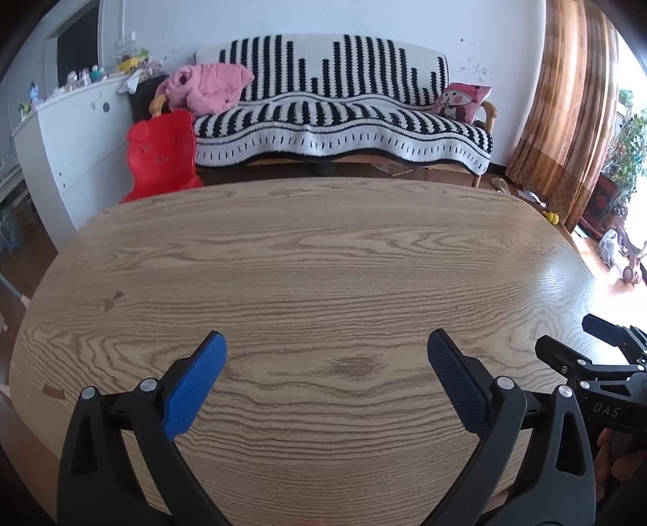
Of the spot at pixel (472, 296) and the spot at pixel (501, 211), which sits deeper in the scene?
The spot at pixel (501, 211)
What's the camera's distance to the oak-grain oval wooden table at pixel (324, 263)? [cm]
31.0 centimeters
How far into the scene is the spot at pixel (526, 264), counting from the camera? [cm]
31.9 centimeters
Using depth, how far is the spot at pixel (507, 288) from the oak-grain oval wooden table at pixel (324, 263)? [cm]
26.4 centimeters
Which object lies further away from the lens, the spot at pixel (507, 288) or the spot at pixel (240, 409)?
The spot at pixel (507, 288)
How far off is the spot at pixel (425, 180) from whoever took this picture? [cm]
151.1 centimeters
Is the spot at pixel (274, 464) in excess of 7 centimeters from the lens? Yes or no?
Yes
